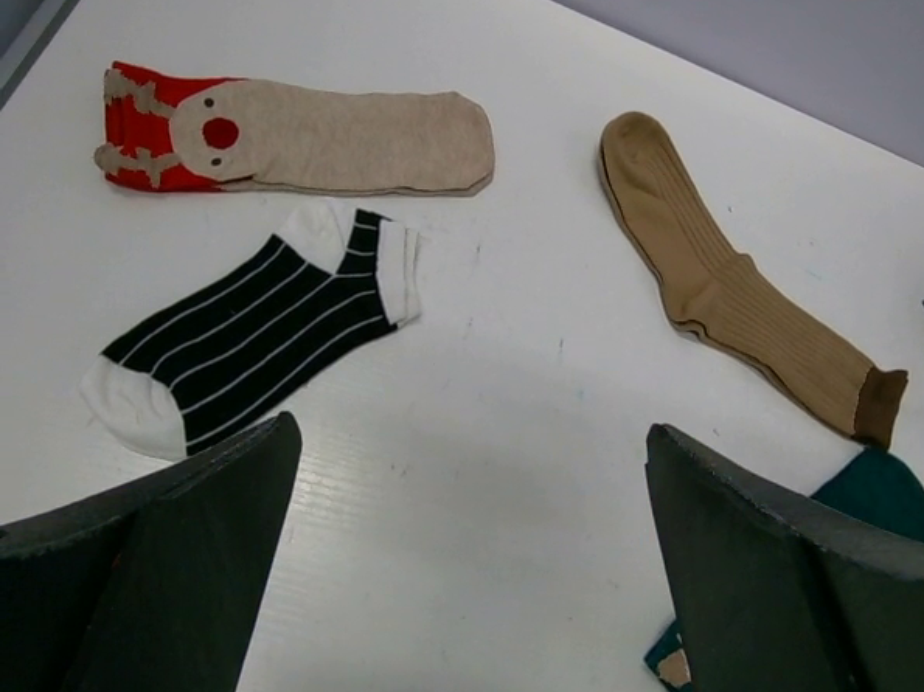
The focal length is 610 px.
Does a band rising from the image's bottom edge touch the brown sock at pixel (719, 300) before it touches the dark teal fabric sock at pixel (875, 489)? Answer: No
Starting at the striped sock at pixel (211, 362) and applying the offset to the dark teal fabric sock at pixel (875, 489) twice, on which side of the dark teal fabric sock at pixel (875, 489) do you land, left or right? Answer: Right
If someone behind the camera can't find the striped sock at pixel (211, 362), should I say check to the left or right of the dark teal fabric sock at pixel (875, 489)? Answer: Left
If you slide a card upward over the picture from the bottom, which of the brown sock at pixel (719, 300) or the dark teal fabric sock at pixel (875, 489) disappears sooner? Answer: The dark teal fabric sock
